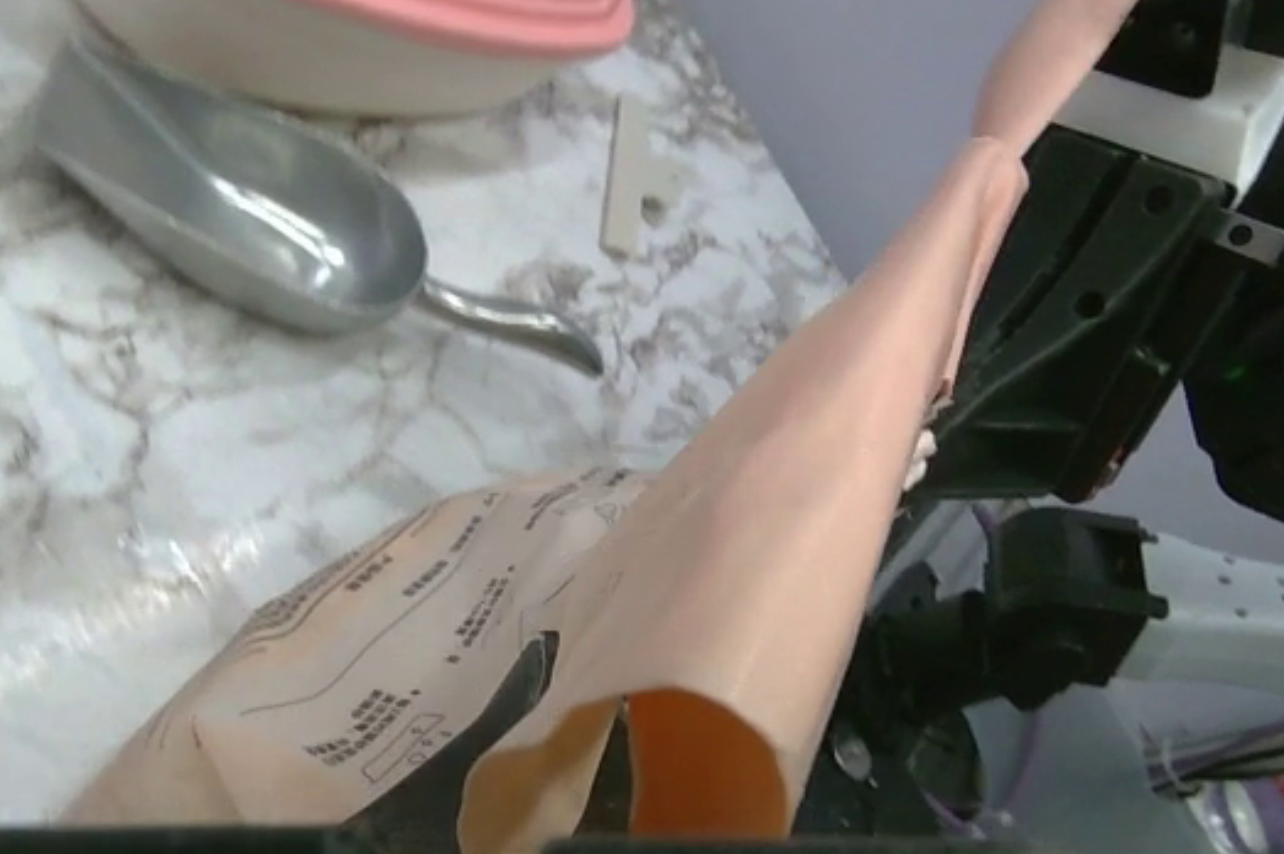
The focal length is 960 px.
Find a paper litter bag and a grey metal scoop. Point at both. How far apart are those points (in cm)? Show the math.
Paper litter bag: pixel (750, 595), depth ≈ 6.8 cm
Grey metal scoop: pixel (268, 214), depth ≈ 38.8 cm
Difference in the image plane ≈ 20.1 cm
Depth difference = 38.8 − 6.8 = 32.0 cm
Straight-line distance = √(difference in the image plane² + depth difference²) = √(20.1² + 32.0²) = 37.8 cm
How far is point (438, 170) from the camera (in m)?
0.47
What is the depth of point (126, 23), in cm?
35.2
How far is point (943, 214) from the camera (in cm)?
10.4
